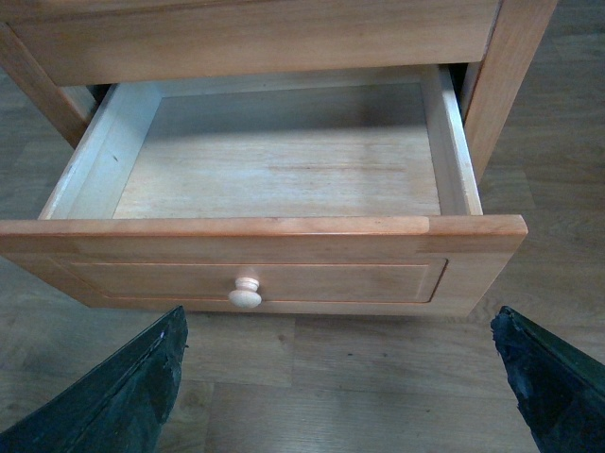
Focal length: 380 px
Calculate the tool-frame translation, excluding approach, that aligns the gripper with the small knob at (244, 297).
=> Left by 2.0 inches, then down by 4.4 inches
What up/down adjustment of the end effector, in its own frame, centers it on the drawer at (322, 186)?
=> Down by 3.4 inches
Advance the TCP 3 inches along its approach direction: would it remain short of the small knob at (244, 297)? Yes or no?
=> Yes
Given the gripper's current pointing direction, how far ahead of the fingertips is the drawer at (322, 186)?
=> 11.3 inches
